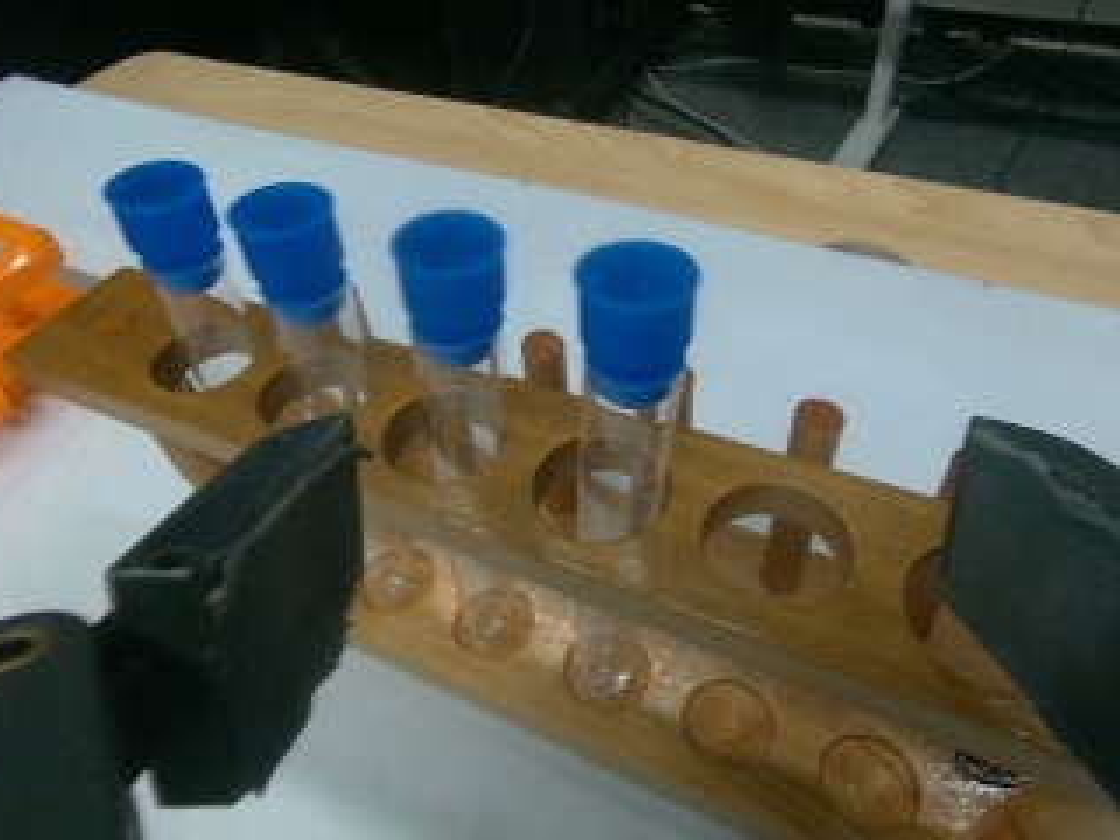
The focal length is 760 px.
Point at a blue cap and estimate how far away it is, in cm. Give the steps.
Position in the image: (635, 274)
Opposite edges: (637, 243), (637, 407)
Apparent size = 407 - 243 = 164 px
Physical size ≈ 2.3 cm
Depth = focal length × physical size / apparent size = 760 × 2.3 / 164 = 10.7 cm
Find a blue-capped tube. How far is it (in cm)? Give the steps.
Position in the image: (159, 197)
Opposite edges: (147, 162), (216, 386)
Apparent size = √((216 - 147)² + (386 - 162)²) = 234 px
Physical size ≈ 4.4 cm
Depth = focal length × physical size / apparent size = 760 × 4.4 / 234 = 14.3 cm
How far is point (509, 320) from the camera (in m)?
0.289
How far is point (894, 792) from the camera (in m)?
0.154
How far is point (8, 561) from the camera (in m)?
0.232
